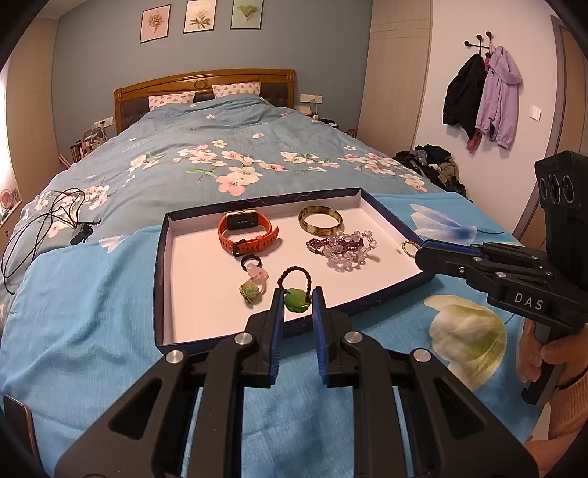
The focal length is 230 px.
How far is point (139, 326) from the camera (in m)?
0.16
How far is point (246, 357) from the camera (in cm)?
7.4
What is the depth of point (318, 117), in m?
2.18
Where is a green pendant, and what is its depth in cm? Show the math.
Pixel: (294, 299)
Opposite edges: (297, 289), (297, 313)
Span in the image = 313 − 289 = 24 px
Physical span ≈ 1.4 cm
Depth = focal length × physical span ÷ span in the image = 230 × 1.4 ÷ 24 = 13.4 cm
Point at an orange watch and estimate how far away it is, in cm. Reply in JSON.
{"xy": [239, 220], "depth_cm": 28.2}
